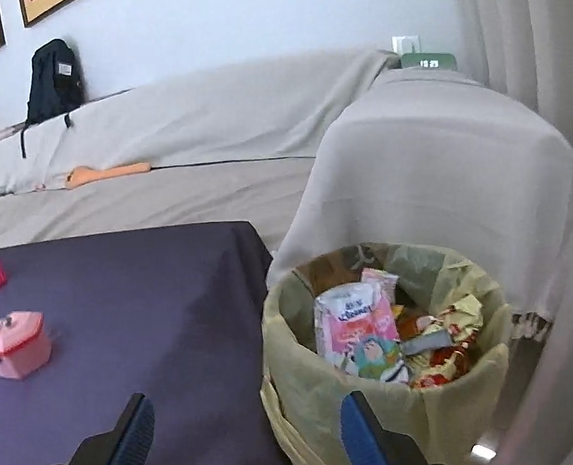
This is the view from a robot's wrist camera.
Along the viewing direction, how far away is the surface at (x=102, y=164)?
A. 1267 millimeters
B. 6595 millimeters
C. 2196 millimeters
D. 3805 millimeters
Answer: A.
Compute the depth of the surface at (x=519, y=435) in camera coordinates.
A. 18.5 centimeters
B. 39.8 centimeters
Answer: B.
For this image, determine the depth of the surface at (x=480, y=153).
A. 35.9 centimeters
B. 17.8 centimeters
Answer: A.
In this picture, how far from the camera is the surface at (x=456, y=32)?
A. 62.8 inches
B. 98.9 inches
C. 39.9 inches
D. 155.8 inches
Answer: C.
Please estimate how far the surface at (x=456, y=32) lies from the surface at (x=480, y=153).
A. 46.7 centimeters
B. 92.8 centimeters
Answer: B.
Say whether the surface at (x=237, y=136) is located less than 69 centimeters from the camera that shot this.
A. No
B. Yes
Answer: A.
